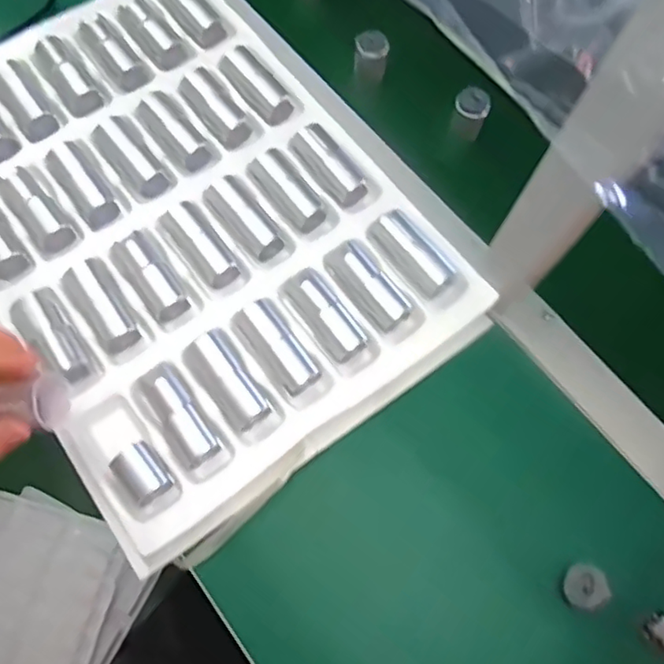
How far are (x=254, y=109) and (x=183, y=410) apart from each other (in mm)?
275

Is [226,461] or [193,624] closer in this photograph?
[226,461]

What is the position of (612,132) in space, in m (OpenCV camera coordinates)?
(0.107, -0.076, 0.229)

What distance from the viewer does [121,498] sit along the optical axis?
1.273 ft

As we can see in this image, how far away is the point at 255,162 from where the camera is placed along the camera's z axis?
48.7cm

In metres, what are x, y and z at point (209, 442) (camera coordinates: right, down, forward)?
(-0.086, 0.077, 0.395)

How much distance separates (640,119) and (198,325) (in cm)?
31.2

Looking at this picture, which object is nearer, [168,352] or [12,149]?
[168,352]

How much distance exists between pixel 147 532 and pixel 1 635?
0.81m

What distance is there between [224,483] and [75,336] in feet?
0.53

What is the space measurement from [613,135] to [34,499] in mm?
1102

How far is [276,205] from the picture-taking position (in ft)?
1.59

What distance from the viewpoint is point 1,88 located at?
496 millimetres

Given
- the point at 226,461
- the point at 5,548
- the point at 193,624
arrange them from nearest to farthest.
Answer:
the point at 226,461 → the point at 193,624 → the point at 5,548

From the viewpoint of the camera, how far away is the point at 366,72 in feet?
1.85

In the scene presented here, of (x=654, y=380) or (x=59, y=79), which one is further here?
(x=59, y=79)

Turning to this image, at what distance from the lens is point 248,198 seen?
1.525 ft

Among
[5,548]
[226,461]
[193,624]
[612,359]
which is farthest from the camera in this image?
[5,548]

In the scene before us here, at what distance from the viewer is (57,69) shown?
1.634 ft

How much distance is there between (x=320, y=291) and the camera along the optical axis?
1.436 feet

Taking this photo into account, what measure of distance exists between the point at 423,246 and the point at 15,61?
39.0 centimetres

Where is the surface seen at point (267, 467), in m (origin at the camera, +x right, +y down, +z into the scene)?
(-0.045, 0.094, 0.396)

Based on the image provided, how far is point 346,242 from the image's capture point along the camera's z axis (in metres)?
0.46
